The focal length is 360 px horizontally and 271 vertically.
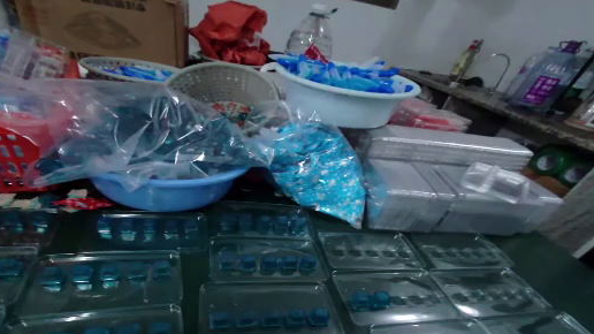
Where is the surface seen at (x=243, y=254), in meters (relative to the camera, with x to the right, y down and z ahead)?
(-0.074, 0.159, 0.475)

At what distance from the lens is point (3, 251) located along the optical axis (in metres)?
0.411

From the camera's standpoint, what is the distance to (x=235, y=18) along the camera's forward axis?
1.278 meters

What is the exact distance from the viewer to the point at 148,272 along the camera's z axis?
1.351 feet

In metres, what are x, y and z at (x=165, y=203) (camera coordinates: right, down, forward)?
(-0.184, 0.071, 0.511)

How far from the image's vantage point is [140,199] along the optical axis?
49.2cm

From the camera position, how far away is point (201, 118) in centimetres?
54.7

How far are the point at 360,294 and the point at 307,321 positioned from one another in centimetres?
9.3

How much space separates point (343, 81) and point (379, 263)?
16.24 inches

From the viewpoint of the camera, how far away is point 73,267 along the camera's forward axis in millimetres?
406

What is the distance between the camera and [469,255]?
1.865ft

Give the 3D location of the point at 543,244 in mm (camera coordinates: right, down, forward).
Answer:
(510, 214, 712)

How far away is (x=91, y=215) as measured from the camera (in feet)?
1.697

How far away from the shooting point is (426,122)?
2.836ft
